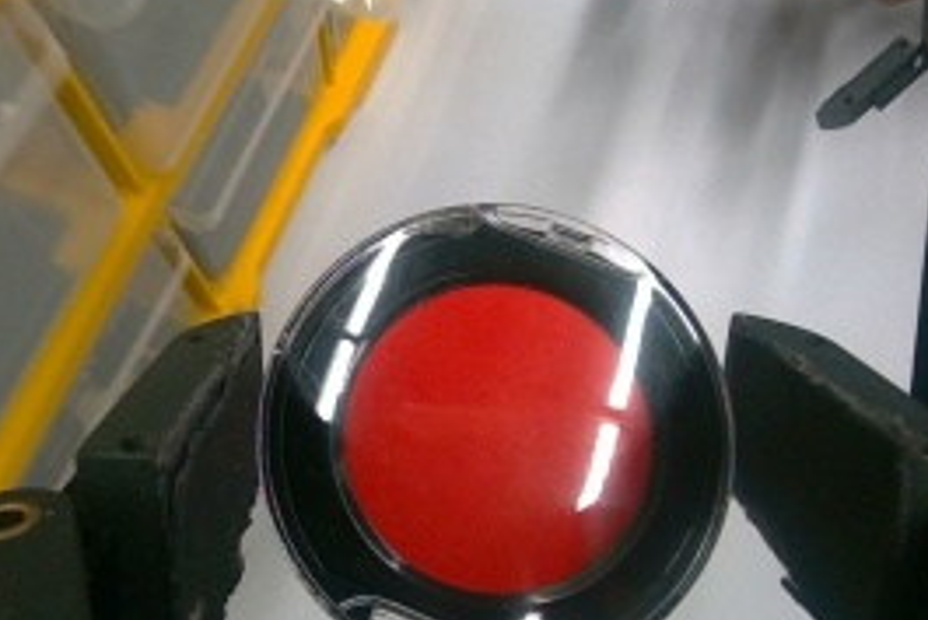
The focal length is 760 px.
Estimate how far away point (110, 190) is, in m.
0.208
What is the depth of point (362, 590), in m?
0.081
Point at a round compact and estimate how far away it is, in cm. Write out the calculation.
Location: (495, 418)
Opposite edges: (264, 444), (730, 444)
Size in the image = 730 − 264 = 466 px
True size ≈ 5.2 cm
Distance from the camera = focal length × true size ÷ size in the image = 760 × 5.2 ÷ 466 = 8.5 cm
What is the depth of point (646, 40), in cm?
39.9
